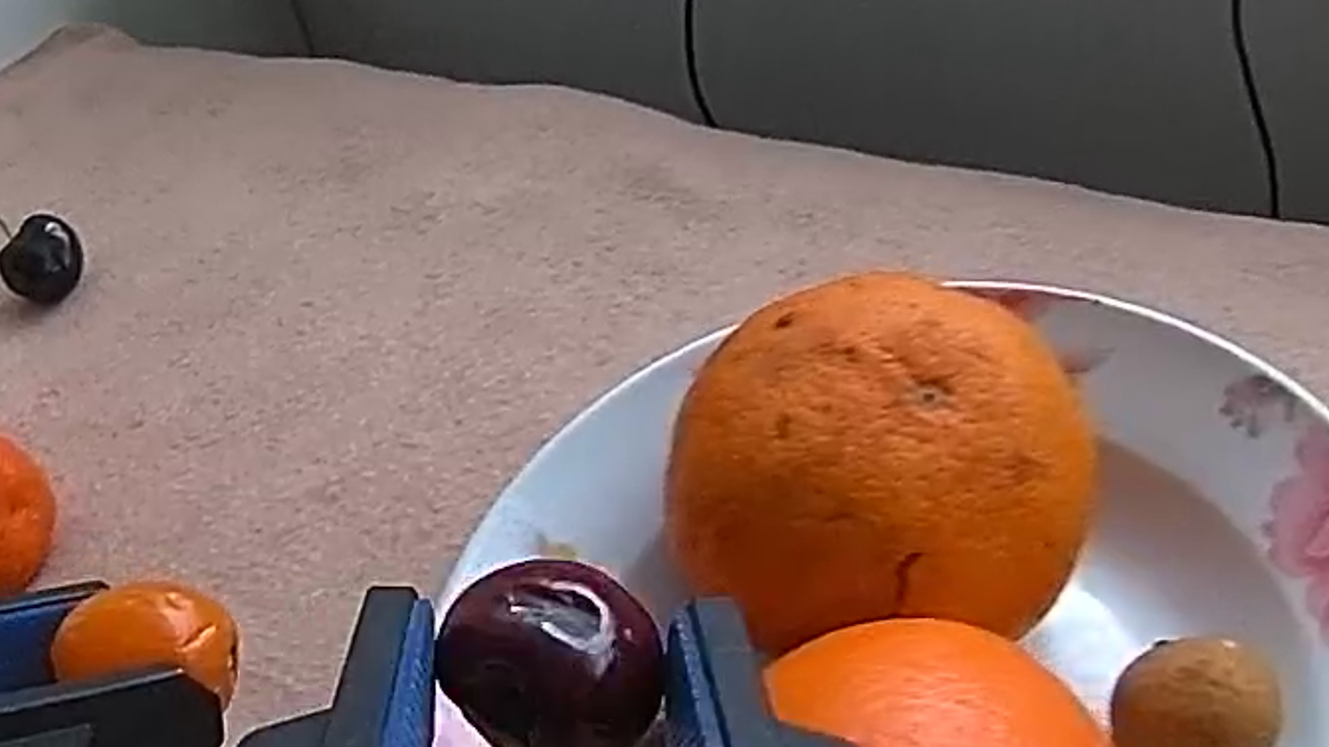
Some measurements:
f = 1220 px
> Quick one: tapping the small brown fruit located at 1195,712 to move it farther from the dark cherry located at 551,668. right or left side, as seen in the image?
Left.
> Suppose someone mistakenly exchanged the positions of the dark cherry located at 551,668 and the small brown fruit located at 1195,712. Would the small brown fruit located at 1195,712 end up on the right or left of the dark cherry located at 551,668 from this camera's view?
Left.
